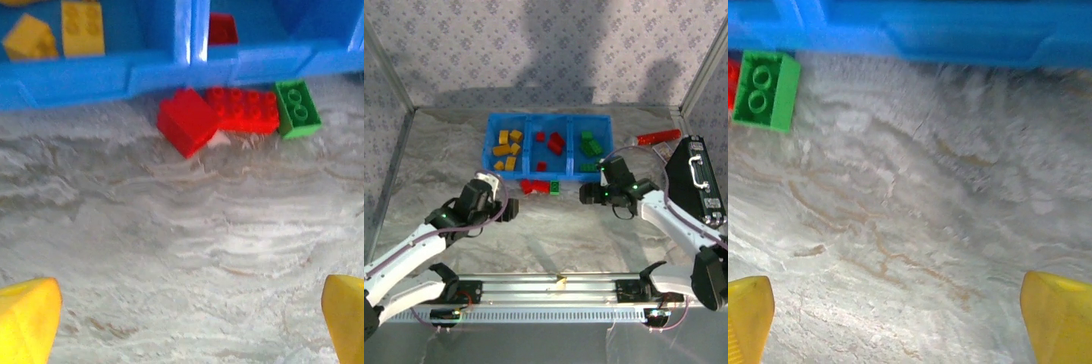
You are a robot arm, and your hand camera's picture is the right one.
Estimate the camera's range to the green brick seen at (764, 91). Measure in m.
0.204 m
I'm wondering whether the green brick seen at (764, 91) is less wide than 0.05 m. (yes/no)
Yes
